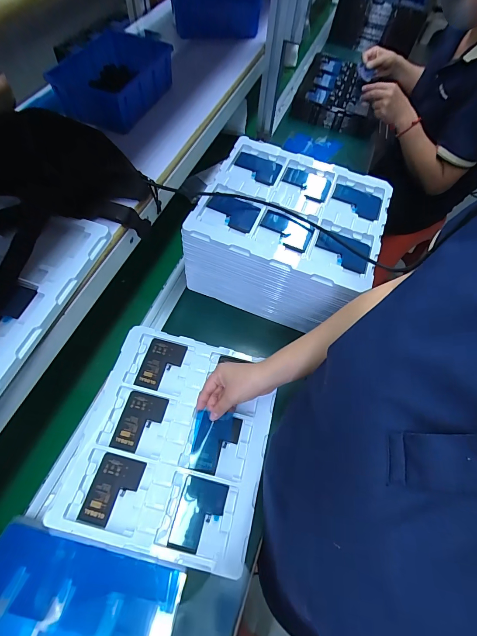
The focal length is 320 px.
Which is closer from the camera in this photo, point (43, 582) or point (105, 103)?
point (43, 582)

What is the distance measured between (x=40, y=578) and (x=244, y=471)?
289 millimetres

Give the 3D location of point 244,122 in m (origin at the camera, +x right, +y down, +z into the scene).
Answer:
(0.016, -0.542, 0.887)

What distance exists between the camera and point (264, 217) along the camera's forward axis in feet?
1.837

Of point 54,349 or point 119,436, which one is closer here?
point 54,349

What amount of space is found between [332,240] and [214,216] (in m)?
0.206

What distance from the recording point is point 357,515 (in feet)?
0.601

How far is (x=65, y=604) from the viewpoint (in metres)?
0.386

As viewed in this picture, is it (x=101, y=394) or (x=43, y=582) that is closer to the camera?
(x=43, y=582)

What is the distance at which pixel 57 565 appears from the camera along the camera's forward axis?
1.367 feet

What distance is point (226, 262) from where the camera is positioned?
0.558 m

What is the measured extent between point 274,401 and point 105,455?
0.909ft

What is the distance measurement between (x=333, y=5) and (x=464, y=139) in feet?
3.470

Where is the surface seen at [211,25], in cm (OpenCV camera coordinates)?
(-6.0, -64.8, 71.0)

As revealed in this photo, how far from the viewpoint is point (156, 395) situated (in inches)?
21.07

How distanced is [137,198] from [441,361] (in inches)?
16.88

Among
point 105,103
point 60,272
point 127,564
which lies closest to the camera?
point 60,272

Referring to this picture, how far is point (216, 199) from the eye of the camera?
55.5cm

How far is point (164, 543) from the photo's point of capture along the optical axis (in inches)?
17.28

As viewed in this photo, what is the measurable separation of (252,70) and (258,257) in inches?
21.04

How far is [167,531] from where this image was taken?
447 millimetres

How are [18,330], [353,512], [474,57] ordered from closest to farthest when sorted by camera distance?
[353,512], [18,330], [474,57]

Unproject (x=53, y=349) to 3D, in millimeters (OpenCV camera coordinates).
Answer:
(-239, 40, 413)
